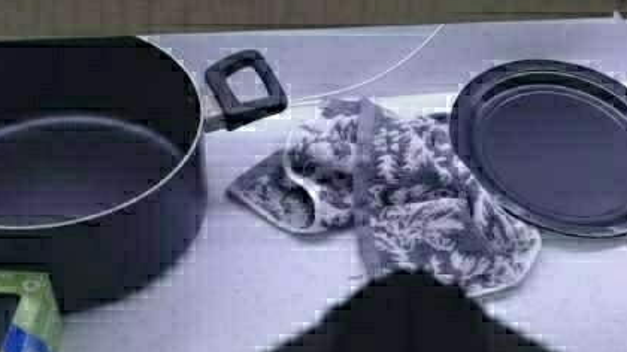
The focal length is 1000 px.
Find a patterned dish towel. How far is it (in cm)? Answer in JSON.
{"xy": [365, 167], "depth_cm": 81.1}
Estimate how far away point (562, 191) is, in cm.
87.5
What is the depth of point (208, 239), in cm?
79.7
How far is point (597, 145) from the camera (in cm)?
91.7
